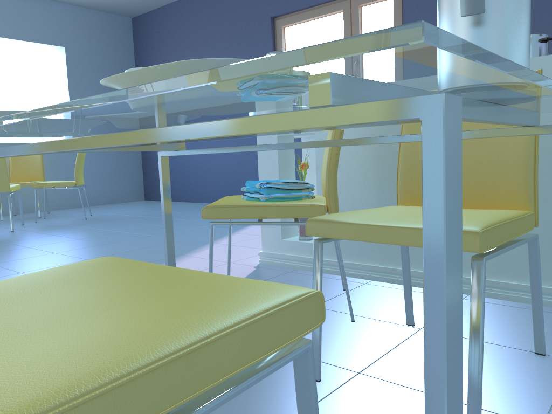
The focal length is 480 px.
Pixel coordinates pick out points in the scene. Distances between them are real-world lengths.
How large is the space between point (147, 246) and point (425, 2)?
294 cm

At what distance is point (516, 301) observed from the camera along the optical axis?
1.61 meters

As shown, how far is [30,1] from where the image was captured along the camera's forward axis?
552cm

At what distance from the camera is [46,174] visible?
5.72 metres

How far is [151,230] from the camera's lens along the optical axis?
3.72m

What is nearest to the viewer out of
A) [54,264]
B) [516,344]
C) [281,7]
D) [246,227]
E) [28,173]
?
[516,344]

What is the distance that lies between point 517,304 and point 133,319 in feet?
4.94

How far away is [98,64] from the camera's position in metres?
6.18

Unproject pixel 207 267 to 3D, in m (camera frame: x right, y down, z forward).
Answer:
(-0.33, 0.30, 2.34)

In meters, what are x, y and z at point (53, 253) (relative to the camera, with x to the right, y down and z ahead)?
(-1.36, 0.28, 2.92)

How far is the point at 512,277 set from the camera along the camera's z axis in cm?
162

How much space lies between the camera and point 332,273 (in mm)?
2090

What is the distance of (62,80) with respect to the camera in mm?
5966

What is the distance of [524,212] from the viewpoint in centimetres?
107

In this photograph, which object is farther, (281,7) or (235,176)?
(235,176)

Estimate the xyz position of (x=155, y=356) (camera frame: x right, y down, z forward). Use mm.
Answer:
(-88, 109, 350)

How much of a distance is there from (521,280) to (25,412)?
5.41ft

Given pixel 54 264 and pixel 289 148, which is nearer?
pixel 289 148

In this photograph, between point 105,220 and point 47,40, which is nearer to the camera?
point 105,220

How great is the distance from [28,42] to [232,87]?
6142 mm

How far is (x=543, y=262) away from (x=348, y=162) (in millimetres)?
805

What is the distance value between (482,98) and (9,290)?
60cm

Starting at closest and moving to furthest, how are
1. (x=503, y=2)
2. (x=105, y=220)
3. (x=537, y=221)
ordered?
(x=503, y=2), (x=537, y=221), (x=105, y=220)
